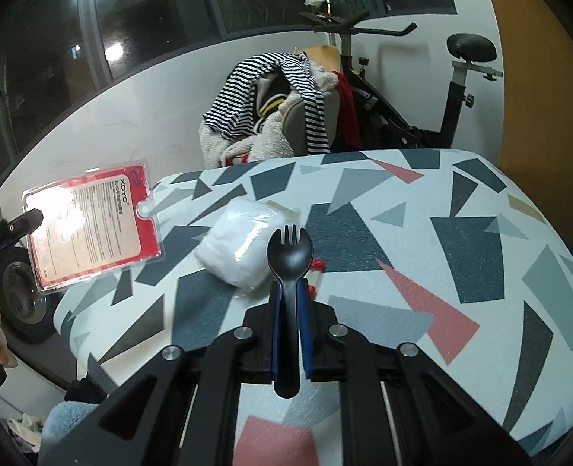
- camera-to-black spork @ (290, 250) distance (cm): 14
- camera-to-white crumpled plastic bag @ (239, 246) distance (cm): 24
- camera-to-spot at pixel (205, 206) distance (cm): 45
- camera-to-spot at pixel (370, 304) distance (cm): 21
